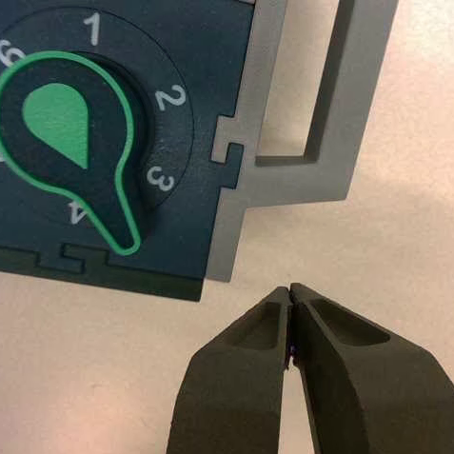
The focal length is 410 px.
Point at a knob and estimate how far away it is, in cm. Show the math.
Location: (69, 143)
Edge pixels: (46, 190), (129, 85)
Size in pixels = √((129 - 46)² + (190 - 85)²) = 134 px
Physical size ≈ 4.4 cm
Distance from the camera = focal length × physical size / size in pixels = 410 × 4.4 / 134 = 13.5 cm
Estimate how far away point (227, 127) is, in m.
0.14
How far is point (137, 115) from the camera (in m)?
0.13
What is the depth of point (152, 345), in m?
0.26
